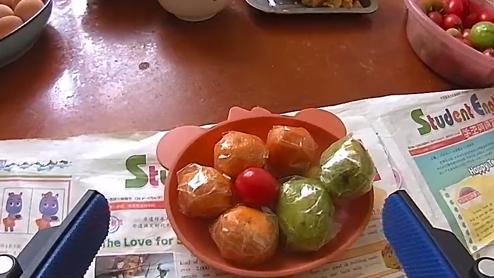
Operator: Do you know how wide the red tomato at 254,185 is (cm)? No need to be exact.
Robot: 3 cm
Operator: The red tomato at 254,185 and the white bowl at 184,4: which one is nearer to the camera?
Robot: the red tomato
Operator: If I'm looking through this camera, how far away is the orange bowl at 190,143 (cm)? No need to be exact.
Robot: 26 cm
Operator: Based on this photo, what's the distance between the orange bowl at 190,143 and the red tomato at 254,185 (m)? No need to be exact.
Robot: 0.07 m
